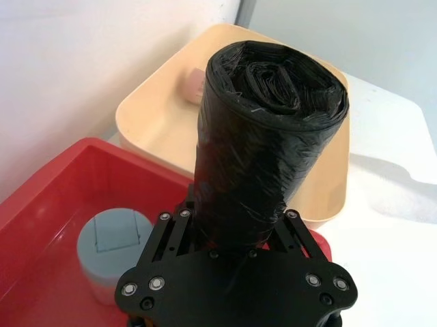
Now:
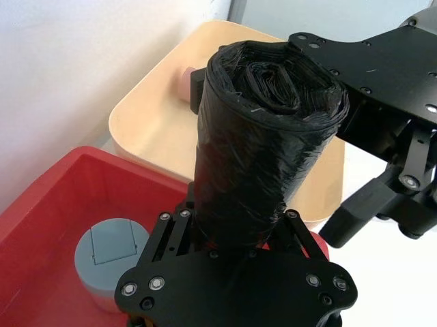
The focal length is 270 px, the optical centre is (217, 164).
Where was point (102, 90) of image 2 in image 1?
[109, 85]
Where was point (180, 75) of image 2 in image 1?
[186, 75]
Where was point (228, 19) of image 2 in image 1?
[235, 23]
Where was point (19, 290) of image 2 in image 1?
[19, 279]
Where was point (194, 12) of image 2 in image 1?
[203, 15]
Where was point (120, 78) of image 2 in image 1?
[128, 75]
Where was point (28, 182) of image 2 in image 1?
[32, 172]
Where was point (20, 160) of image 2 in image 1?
[25, 150]
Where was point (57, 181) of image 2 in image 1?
[62, 170]
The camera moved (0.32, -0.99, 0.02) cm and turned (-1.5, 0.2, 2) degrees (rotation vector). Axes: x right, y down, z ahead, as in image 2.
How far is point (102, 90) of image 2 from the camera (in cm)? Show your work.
In image 1: (109, 85)
Lens distortion: small
Without the rotation = (109, 85) rotated by (1.5, -0.2, -2) degrees = (104, 81)
Shift in y = 81 - 90 = -9 px, too small to triangulate
Estimated depth ~ 31.3 cm
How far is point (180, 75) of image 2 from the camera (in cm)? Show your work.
In image 1: (186, 75)
Lens distortion: small
Without the rotation = (186, 75) rotated by (1.5, -0.2, -2) degrees = (182, 68)
Shift in y = 68 - 75 = -7 px, too small to triangulate
Estimated depth ~ 42.7 cm
